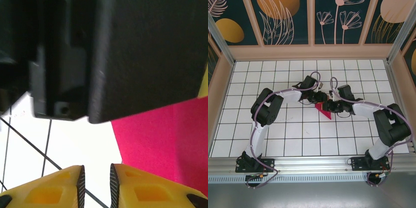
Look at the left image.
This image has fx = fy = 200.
Input: Which direction and how far sideways to align the fingertips with the paper located at column 158, row 140? Measure in mm. Use a full sentence.
Output: The left/right gap between the gripper fingers and the paper located at column 158, row 140 measures 41 mm right.
Input: How far forward must the end effector still travel before its fingertips draw level with the paper located at column 158, row 140? Measure in mm. Use a full sentence.
Output: Measured along the approach axis, the fingertips are short of the paper located at column 158, row 140 by 39 mm.
